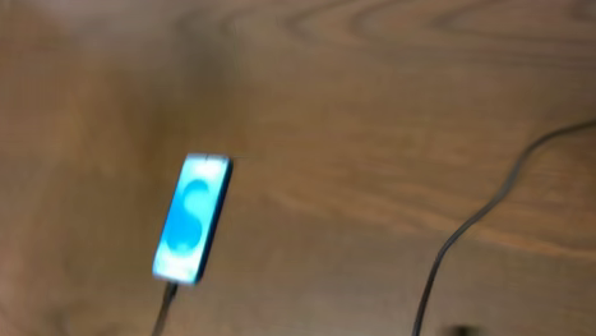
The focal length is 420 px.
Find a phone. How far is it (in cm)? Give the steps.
Location: (183, 248)
Opposite edges: (173, 281), (210, 155)
Size in pixels = √((210 - 173)² + (281 - 155)²) = 131 px
Physical size ≈ 16.7 cm
Distance from the camera = focal length · physical size / size in pixels = 420 · 16.7 / 131 = 53.5 cm
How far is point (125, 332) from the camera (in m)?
0.522
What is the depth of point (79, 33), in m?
0.735
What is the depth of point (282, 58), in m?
0.545
